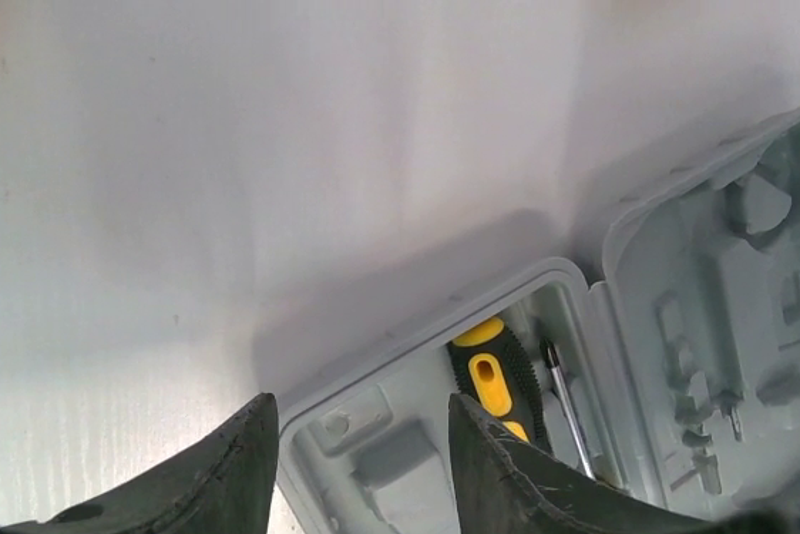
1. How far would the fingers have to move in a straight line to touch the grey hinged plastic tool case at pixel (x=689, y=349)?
Approximately 0.165 metres.
